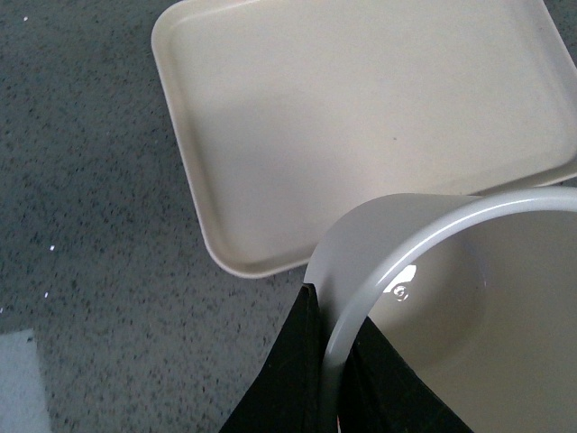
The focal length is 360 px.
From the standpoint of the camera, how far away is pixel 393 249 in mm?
71

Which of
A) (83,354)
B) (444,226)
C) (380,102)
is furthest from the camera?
(380,102)

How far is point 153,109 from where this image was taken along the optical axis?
0.268m

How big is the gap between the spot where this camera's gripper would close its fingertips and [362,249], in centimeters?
2.2

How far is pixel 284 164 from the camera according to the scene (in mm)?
262

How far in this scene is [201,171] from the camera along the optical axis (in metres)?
0.258

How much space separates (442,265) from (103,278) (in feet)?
0.688

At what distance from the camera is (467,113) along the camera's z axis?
0.273 metres

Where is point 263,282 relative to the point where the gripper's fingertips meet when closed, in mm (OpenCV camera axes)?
(-25, 20, 142)

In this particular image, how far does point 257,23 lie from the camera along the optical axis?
286mm

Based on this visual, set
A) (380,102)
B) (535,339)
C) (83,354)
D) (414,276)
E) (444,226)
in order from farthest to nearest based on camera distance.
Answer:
(380,102)
(83,354)
(414,276)
(535,339)
(444,226)

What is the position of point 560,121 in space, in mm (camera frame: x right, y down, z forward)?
(210, -78, 275)

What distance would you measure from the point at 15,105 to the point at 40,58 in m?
0.042

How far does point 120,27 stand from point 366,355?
31.5cm

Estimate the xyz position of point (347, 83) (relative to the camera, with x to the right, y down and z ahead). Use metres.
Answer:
(0.046, -0.107, 0.276)

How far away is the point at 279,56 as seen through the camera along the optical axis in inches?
11.05

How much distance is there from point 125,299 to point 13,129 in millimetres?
152

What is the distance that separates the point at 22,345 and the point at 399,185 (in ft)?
0.898

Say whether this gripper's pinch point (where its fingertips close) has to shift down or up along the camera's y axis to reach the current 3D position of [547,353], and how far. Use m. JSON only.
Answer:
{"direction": "down", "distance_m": 0.025}

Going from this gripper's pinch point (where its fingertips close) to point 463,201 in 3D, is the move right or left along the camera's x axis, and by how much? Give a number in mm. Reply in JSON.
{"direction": "right", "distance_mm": 27}

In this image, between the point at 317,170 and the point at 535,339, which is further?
the point at 317,170

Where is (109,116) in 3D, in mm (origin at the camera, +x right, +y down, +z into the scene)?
(-132, -78, 265)

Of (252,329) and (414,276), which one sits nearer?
(414,276)

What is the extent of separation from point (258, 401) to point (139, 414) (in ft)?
0.676

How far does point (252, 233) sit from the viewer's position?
25.1 centimetres

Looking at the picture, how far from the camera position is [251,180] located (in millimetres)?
259

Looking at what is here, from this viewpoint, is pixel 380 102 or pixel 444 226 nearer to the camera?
pixel 444 226
